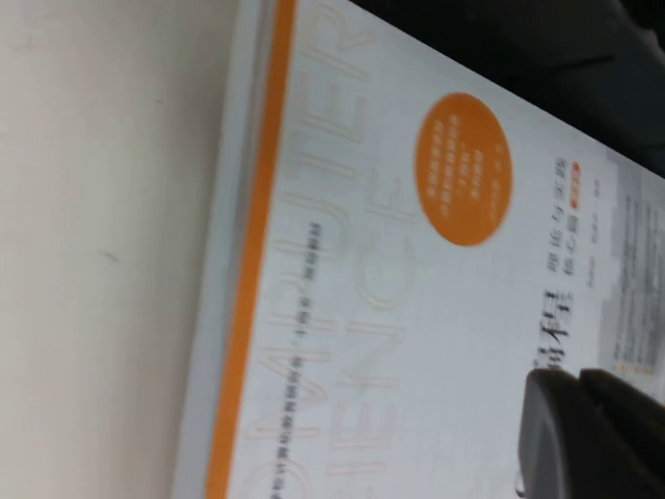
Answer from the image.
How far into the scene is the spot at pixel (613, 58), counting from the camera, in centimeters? about 23 cm
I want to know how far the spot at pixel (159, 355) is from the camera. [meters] about 0.21 m
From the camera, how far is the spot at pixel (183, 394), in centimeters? about 22 cm
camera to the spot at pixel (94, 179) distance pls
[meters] about 0.20 m
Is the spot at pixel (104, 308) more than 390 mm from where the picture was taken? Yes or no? no
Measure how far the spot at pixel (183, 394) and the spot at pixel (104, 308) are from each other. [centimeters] about 4 cm
